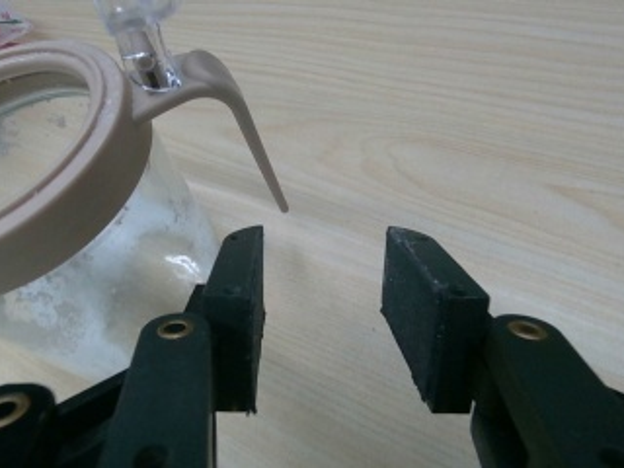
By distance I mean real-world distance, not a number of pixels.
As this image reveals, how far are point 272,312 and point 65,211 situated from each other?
0.303 feet

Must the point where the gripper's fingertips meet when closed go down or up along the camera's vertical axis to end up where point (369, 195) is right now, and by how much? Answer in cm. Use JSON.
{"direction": "up", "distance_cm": 2.3}

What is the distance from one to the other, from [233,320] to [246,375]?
1.1cm

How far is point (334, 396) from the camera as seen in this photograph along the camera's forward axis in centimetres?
14.5

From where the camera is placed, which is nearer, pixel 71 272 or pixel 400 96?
pixel 71 272

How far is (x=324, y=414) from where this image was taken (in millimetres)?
142

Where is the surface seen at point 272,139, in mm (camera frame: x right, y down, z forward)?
(-21, -49, 218)

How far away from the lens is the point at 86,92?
0.392 ft

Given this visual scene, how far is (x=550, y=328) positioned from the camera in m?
0.072

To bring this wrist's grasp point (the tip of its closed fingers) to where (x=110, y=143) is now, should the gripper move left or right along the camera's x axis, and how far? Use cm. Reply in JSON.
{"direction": "left", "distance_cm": 4.8}

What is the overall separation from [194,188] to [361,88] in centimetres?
10.4

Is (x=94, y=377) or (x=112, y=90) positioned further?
(x=94, y=377)

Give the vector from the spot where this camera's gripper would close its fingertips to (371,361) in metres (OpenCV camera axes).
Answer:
(0.018, 0.038, 0.037)

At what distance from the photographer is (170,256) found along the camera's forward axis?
12.9 cm

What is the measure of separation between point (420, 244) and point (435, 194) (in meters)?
0.099

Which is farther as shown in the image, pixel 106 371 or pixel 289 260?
pixel 289 260

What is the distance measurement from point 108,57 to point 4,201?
50 millimetres

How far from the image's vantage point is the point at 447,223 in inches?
6.95

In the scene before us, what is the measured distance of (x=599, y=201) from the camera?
173mm

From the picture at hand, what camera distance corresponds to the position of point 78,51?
0.113m

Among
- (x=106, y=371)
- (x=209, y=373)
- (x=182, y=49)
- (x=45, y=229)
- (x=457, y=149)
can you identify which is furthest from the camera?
(x=182, y=49)

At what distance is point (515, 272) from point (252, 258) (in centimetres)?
11.5

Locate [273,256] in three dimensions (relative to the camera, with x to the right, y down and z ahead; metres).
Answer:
(-0.016, 0.009, 0.179)

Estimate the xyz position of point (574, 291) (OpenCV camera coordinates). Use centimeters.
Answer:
(9.3, 2.0, 15.4)

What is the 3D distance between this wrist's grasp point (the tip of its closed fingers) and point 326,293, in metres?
0.056

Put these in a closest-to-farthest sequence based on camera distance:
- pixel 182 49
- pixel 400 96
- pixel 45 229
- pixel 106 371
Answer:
pixel 45 229
pixel 106 371
pixel 400 96
pixel 182 49

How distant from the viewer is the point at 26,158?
0.136 meters
